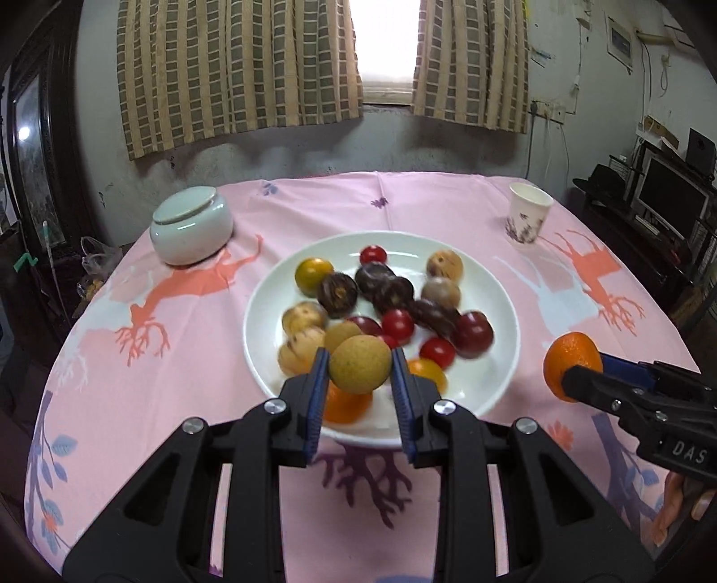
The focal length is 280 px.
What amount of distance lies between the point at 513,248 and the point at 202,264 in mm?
463

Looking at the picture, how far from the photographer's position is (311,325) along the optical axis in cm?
22.9

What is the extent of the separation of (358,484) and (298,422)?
0.129 metres

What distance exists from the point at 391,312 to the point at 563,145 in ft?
4.391

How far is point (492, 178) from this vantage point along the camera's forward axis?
558 mm

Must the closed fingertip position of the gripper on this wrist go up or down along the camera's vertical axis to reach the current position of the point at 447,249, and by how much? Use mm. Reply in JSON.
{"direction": "up", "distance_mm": 77}

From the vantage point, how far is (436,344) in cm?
21.3

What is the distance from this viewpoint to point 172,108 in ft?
2.109

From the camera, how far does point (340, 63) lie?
66.2cm

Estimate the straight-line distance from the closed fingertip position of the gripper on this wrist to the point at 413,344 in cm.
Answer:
12.4

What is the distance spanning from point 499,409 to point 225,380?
24.3 cm

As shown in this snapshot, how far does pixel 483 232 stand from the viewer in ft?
1.295

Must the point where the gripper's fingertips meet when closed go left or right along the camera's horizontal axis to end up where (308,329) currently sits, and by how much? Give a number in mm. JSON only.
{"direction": "left", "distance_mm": 37}

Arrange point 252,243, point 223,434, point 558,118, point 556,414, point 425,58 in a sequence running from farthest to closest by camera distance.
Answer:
point 558,118 → point 425,58 → point 252,243 → point 556,414 → point 223,434

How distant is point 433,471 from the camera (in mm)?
162

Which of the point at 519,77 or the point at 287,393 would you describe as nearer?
the point at 287,393

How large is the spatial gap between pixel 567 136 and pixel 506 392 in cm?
134.6

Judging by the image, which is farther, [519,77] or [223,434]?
[519,77]

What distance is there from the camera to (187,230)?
1.051ft

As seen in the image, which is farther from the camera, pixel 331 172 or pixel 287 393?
pixel 331 172

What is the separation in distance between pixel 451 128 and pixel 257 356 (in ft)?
3.422

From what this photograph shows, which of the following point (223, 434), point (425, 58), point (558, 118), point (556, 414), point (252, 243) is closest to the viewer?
point (223, 434)

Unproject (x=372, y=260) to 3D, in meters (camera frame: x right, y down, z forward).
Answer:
(0.016, -0.027, 0.309)

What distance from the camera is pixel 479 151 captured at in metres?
0.954

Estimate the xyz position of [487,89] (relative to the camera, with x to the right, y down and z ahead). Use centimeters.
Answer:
(42.2, -63.6, 66.0)

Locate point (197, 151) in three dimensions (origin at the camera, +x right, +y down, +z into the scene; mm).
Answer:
(-623, -514, 842)

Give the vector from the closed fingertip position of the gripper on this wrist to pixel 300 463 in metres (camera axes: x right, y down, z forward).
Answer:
(-0.017, 0.017, -0.064)
